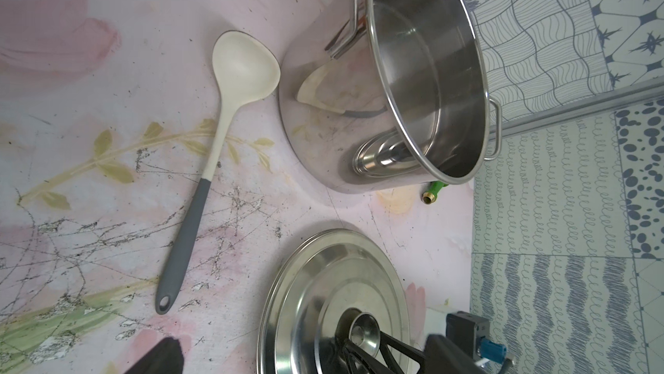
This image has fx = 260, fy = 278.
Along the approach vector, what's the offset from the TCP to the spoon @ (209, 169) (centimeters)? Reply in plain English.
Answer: 20.8cm ahead.
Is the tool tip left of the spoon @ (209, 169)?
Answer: no
